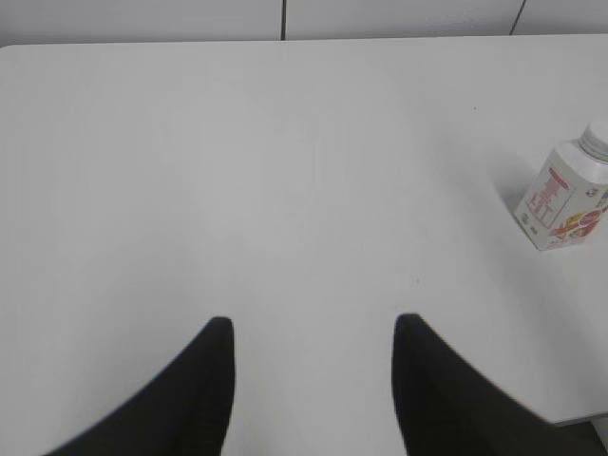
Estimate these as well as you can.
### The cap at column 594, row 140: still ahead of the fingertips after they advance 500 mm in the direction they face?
nope

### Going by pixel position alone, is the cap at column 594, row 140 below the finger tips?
nope

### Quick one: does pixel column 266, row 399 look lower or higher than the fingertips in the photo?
lower

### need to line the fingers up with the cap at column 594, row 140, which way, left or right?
right

